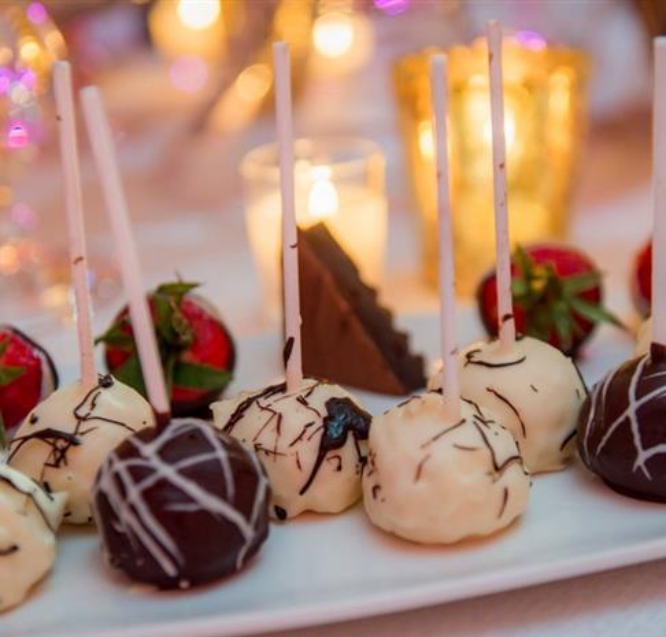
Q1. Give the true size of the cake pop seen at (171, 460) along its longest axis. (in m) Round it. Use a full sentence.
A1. Judging from the image, the cake pop seen at (171, 460) is about 0.12 metres long.

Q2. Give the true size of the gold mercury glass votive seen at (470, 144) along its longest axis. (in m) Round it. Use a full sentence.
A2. Judging from the image, the gold mercury glass votive seen at (470, 144) is about 0.10 metres long.

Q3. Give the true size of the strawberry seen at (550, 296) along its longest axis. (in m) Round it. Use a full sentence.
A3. Judging from the image, the strawberry seen at (550, 296) is about 0.04 metres long.

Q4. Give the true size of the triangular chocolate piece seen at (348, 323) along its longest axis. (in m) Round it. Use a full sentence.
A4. Judging from the image, the triangular chocolate piece seen at (348, 323) is about 0.06 metres long.

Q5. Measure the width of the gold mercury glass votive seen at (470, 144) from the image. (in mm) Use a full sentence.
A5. A gripper closing on the gold mercury glass votive seen at (470, 144) needs an opening of about 65 millimetres.

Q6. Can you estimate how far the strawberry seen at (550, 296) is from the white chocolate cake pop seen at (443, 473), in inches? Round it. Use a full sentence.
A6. The direct distance between the white chocolate cake pop seen at (443, 473) and the strawberry seen at (550, 296) works out to 5 inches.

